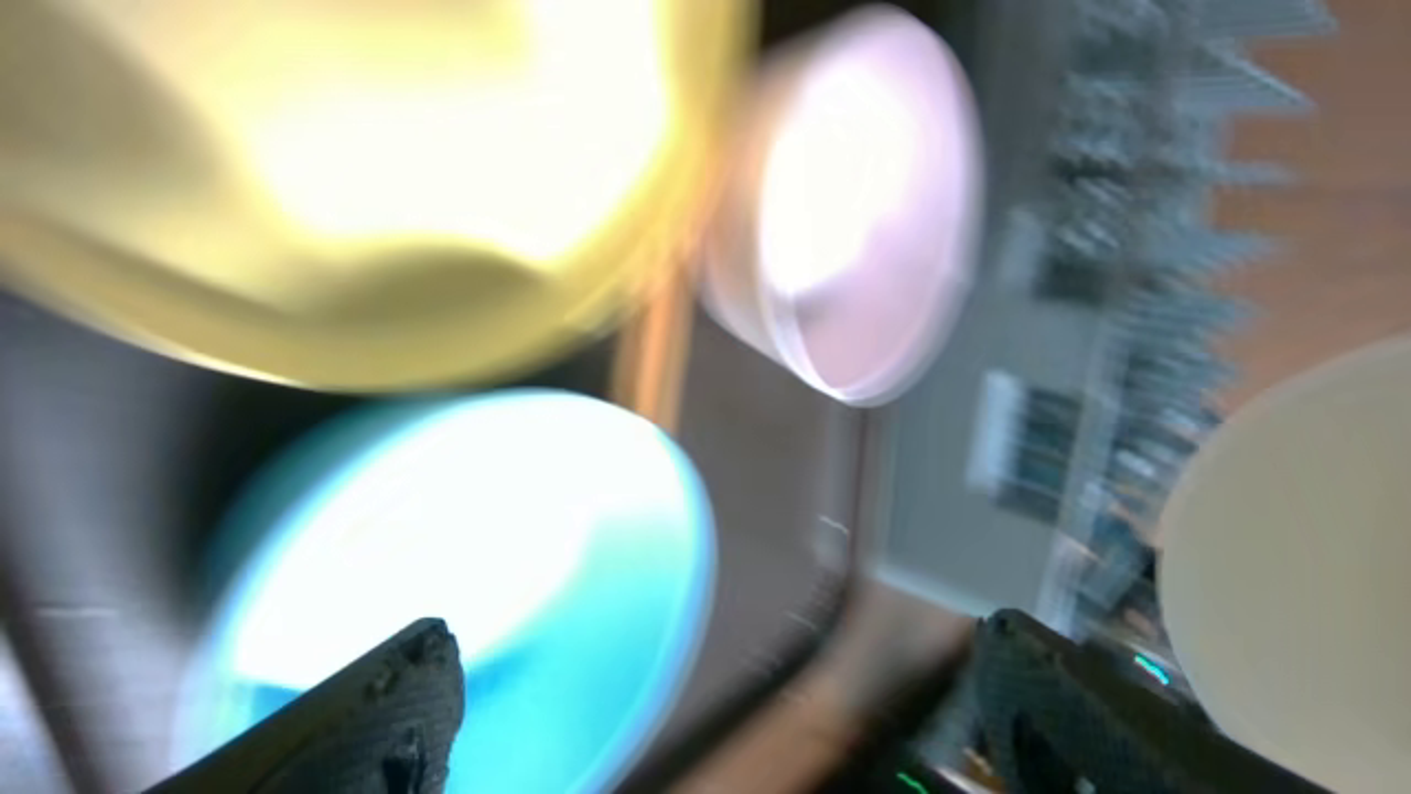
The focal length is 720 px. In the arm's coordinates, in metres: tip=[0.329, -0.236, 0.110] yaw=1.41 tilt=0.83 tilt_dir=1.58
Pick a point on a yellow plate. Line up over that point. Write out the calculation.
Yellow plate: at (349, 195)
Going straight down, the gripper lands at: (361, 436)
Gap right in the picture ≈ 0.006 m
Gap up in the picture ≈ 0.054 m
Picture right, in the arm's axes = (cos(yaw), sin(yaw)) = (cos(1.41), sin(1.41)) = (0.160, 0.987)
Picture up, in the arm's axes = (-sin(yaw), cos(yaw)) = (-0.987, 0.160)
Move = gap right × picture right + gap up × picture up = 0.006 × (0.160, 0.987) + 0.054 × (-0.987, 0.160) = (-0.052, 0.015) m
Goal = tip + move = (0.329, -0.236) + (-0.052, 0.015) = (0.277, -0.221) m
Distance to move = √((-0.052)² + 0.015²) = 0.054 m
Lined up already (within 0.02 m)? 0.054 ≥ 0.02, so no
